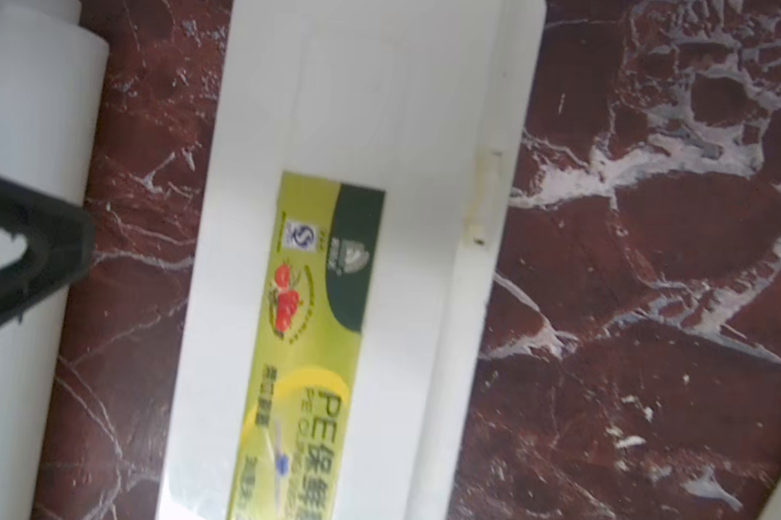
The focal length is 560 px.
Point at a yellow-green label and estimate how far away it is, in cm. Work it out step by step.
Position in the image: (329, 215)
Edge pixels: (237, 455), (338, 471)
Span in the image = sqrt((338 - 237)^2 + (471 - 455)^2) = 102 px
True span ≈ 3.0 cm
Distance = focal length * true span / span in the image = 560 * 3.0 / 102 = 16.5 cm
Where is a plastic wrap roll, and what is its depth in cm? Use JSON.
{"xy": [9, 63], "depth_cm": 21.0}
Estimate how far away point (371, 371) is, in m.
0.161
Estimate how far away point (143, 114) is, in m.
0.264
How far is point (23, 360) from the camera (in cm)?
23.2
